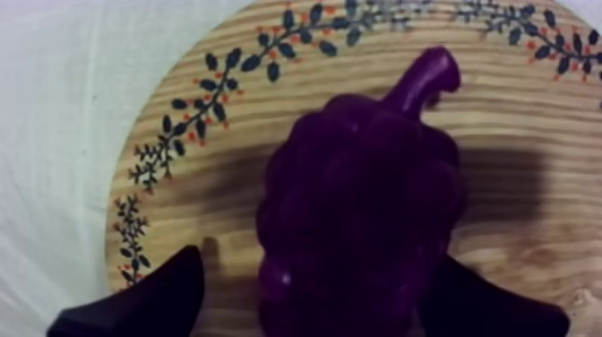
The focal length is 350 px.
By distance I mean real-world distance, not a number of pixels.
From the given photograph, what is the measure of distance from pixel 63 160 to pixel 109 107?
5.7 cm

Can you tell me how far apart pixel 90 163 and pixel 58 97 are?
0.050 m

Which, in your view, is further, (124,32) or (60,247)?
(60,247)

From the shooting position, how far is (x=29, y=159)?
192 millimetres

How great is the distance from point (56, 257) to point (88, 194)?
7.5 cm

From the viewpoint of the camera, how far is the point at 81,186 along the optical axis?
0.182 meters

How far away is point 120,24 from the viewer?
0.155 meters

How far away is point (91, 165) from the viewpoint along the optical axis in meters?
0.177

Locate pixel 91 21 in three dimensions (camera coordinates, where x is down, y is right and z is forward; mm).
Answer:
(-86, -120, 159)

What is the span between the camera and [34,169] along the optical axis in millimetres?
192

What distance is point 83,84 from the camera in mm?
168

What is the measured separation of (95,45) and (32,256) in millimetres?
182

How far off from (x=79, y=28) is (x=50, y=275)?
18.6 cm

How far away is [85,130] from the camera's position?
0.568 feet

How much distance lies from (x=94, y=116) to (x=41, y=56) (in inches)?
2.82

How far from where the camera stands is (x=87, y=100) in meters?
0.169

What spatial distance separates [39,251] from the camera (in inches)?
8.23

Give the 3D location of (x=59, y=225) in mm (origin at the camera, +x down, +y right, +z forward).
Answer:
(37, -167, 195)

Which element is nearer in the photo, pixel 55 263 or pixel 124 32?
pixel 124 32

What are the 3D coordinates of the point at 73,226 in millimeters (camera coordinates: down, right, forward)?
(36, -150, 191)
